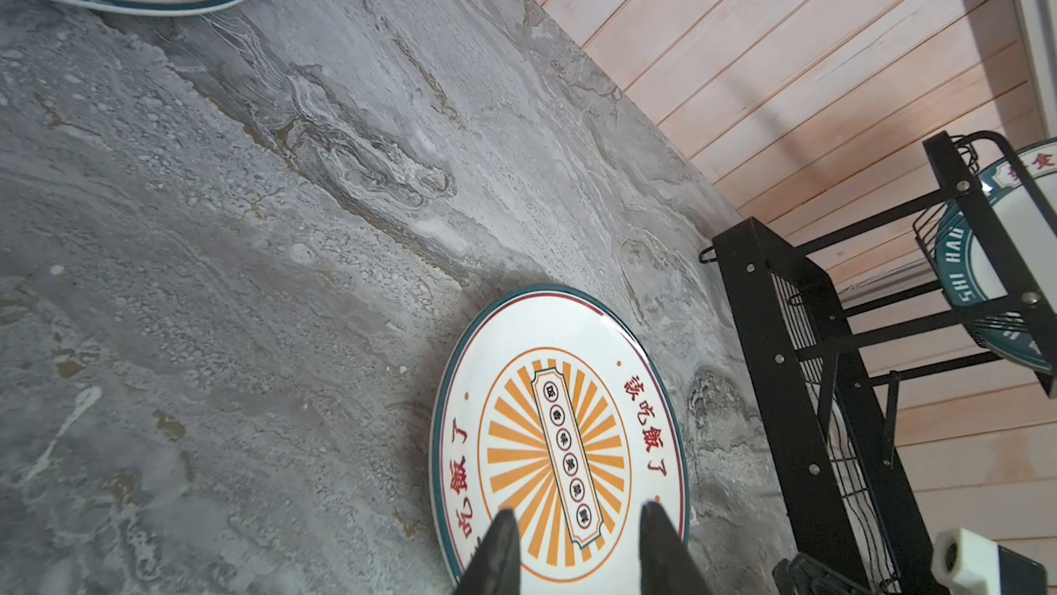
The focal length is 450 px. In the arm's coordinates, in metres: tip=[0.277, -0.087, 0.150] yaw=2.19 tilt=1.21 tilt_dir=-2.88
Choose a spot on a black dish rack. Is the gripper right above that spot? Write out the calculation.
Black dish rack: pixel (798, 380)
Spot straight below the gripper: (333, 571)
Error right in the picture ~ 0.351 m
Error up in the picture ~ 0.148 m
Picture right, in the arm's axes = (cos(yaw), sin(yaw)) = (cos(2.19), sin(2.19)) = (-0.580, 0.814)
Picture up, in the arm's axes = (-sin(yaw), cos(yaw)) = (-0.814, -0.580)
Move = error right * picture right + error up * picture up = 0.351 * (-0.580, 0.814) + 0.148 * (-0.814, -0.580) = (-0.324, 0.200) m
New position = tip + move = (0.277, -0.087) + (-0.324, 0.200) = (-0.047, 0.113) m
Length of the move = sqrt((-0.324)**2 + 0.200**2) = 0.381 m
Lined up (within 0.02 m)? 0.381 >= 0.02, so no
